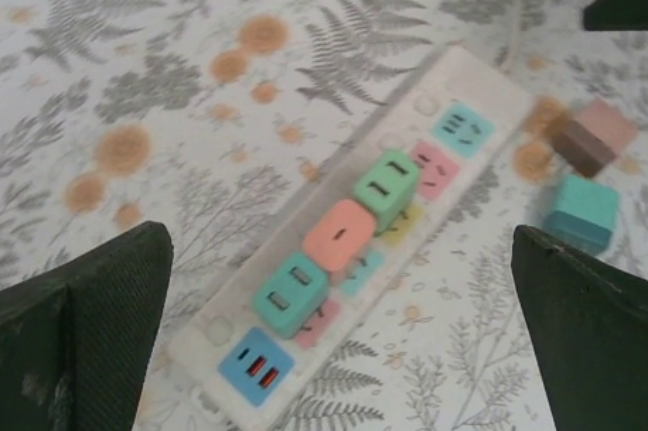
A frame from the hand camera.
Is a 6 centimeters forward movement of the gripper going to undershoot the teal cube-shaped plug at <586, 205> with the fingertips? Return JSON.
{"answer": true}
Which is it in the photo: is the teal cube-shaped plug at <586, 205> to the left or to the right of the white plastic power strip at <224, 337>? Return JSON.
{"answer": "right"}
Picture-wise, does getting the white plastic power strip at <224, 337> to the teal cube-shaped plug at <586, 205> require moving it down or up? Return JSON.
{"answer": "up"}
